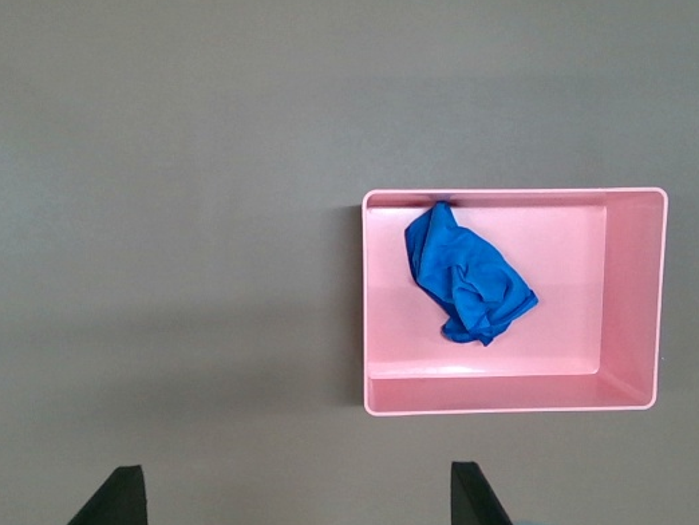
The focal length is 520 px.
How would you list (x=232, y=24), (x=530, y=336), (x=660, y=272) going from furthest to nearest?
(x=530, y=336) → (x=232, y=24) → (x=660, y=272)

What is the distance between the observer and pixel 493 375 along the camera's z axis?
662mm

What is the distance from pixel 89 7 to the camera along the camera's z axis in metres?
0.61

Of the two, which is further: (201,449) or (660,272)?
(201,449)

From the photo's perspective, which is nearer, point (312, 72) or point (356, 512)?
point (312, 72)

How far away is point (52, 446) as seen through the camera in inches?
25.38

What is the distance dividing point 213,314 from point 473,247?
1.070 feet

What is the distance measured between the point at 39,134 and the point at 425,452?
62.2 centimetres

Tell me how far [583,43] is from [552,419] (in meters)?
0.47

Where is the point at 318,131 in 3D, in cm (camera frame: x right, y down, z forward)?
(-3.8, -15.7, 63.1)

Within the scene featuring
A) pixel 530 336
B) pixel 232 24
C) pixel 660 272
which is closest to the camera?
pixel 660 272

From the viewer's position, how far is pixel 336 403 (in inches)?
25.87

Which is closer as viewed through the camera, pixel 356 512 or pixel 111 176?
pixel 111 176

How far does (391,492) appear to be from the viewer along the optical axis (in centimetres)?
66.9

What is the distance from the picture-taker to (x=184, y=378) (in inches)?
25.42

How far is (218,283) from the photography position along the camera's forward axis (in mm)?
639

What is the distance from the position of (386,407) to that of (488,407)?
11.3 centimetres

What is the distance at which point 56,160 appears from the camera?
0.62 meters

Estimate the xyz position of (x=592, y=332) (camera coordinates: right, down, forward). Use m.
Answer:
(0.309, 0.090, 0.663)

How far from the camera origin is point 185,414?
25.56 inches

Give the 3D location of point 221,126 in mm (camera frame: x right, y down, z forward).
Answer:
(-154, -163, 625)

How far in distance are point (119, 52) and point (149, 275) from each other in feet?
0.88

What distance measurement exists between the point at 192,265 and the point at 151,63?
24.5 cm
